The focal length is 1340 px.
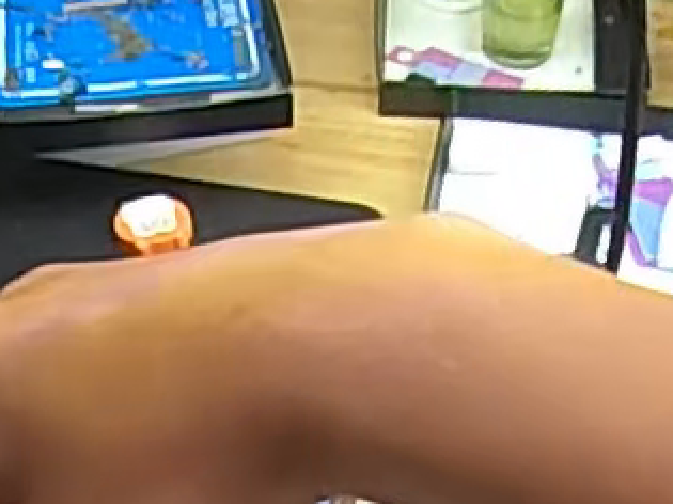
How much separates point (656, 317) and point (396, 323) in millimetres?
41

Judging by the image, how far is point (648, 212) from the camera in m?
0.453

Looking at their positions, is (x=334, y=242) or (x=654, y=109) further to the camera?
(x=654, y=109)

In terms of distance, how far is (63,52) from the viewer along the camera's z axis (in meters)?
0.436

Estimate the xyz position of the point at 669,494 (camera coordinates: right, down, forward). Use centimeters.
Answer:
(4.6, 3.4, 18.4)

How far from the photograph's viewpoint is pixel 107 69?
0.431 meters

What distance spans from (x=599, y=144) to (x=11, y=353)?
288 mm

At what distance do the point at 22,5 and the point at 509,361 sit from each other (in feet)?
0.983

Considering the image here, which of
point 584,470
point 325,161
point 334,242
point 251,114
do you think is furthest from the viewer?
point 325,161

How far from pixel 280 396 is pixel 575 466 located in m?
0.050

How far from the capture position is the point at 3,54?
43.3cm

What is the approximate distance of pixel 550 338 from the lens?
0.202 meters

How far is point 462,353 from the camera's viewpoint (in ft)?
0.668

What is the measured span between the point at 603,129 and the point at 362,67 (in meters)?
0.096

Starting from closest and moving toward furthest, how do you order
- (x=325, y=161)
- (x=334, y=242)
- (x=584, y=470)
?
(x=584, y=470) → (x=334, y=242) → (x=325, y=161)

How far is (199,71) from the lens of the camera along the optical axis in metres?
0.432

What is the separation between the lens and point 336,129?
0.492m

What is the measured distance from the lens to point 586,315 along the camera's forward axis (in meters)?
0.205

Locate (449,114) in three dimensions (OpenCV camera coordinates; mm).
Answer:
(42, -51, 490)

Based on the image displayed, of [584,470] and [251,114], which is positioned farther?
[251,114]

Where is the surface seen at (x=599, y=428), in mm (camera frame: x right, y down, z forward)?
(38, 25, 191)

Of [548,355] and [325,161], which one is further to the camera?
[325,161]
